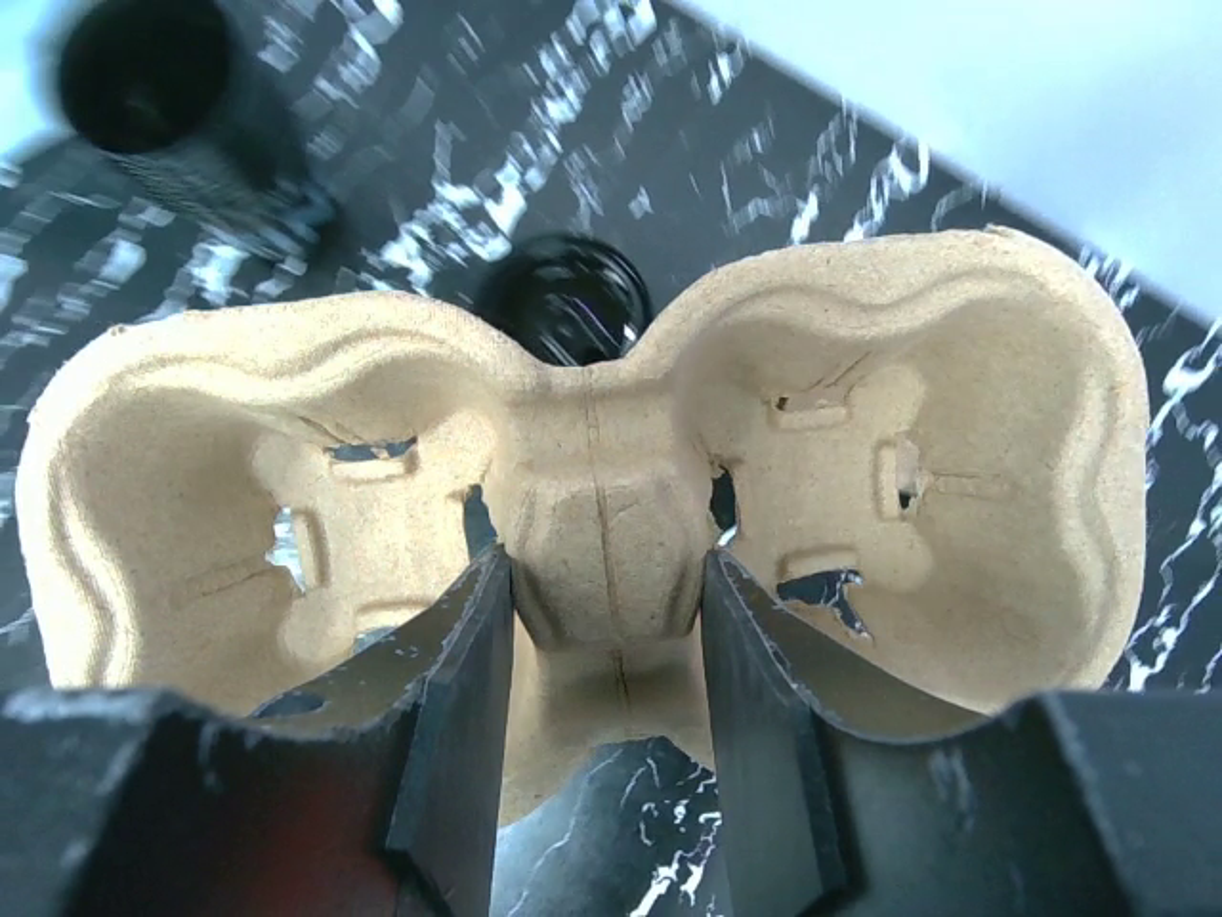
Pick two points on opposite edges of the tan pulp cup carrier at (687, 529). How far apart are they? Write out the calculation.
True size ~ 20.7 cm
Endpoints: (34, 599), (1141, 482)
Apparent size = sqrt((1141 - 34)**2 + (599 - 482)**2) = 1113 px
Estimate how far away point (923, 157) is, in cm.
47.7
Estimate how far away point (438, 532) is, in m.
0.17
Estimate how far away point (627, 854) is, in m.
0.42
